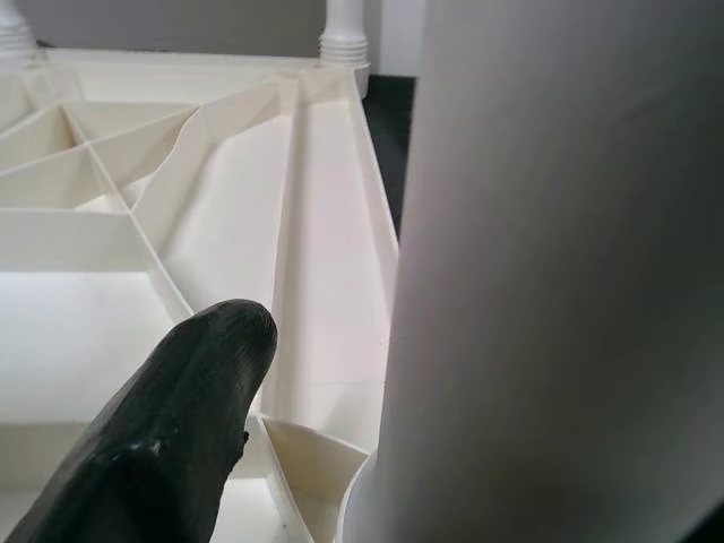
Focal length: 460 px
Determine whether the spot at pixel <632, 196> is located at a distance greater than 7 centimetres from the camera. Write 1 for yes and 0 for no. 0
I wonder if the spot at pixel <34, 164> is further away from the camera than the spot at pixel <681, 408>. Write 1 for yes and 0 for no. 1
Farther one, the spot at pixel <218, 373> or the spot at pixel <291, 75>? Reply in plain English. The farther one is the spot at pixel <291, 75>.
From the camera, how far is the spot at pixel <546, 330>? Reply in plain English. 6.1 centimetres or so.
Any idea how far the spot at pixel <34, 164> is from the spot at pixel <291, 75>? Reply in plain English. roughly 22.6 centimetres
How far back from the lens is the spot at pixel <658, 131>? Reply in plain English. Roughly 4.9 centimetres from the viewpoint.
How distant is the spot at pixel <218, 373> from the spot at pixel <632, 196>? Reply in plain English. About 6.1 centimetres apart.
